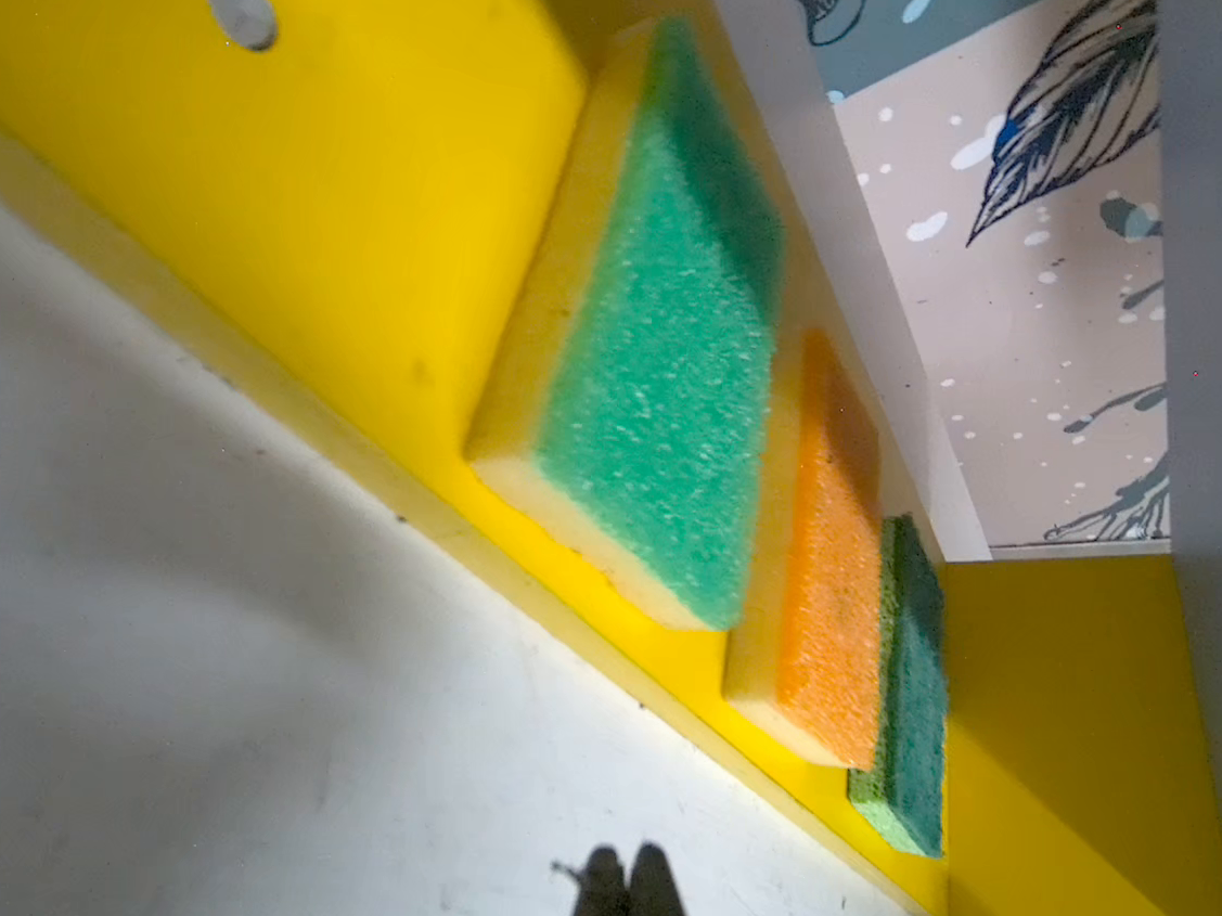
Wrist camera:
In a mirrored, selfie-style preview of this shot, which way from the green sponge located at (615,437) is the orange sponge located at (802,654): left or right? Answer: left
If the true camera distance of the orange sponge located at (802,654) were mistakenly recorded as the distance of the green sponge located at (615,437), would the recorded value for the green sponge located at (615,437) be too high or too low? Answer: too high
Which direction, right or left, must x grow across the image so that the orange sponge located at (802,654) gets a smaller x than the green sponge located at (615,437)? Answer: left
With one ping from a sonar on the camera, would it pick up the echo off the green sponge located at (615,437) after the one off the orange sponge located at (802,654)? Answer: no
